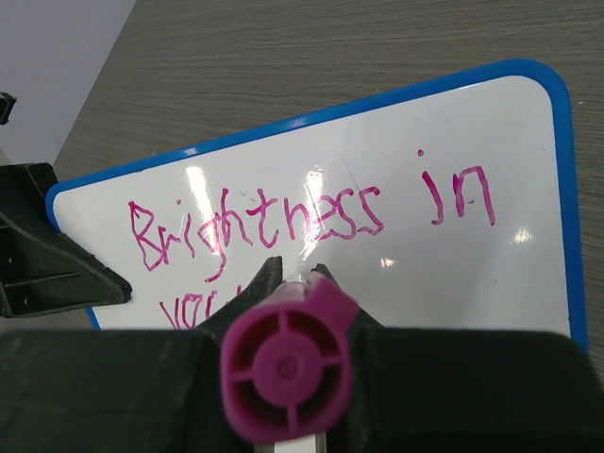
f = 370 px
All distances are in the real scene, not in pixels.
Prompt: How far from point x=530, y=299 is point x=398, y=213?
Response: ~2.6 inches.

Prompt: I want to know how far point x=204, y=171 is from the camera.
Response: ~7.8 inches.

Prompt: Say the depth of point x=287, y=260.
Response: ~7.7 inches.

